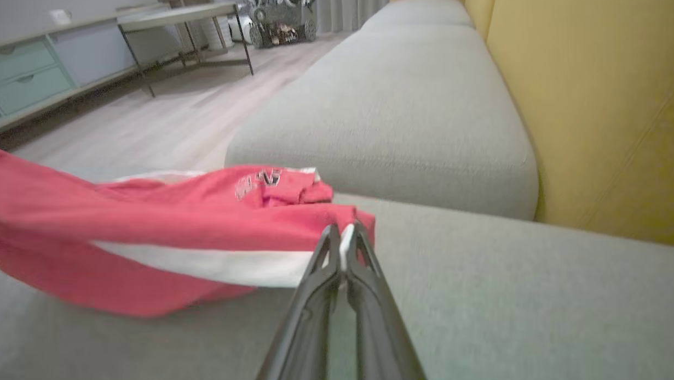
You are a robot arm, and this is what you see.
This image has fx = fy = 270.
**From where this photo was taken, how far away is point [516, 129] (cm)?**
Approx. 45.1cm.

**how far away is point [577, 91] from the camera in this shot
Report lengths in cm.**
Approx. 36.8cm.

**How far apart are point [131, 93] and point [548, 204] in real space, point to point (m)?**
Approx. 2.637m.

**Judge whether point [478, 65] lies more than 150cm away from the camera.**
No.

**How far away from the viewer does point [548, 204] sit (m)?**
Approx. 0.408m.

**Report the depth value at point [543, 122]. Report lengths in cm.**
Approx. 45.5cm.

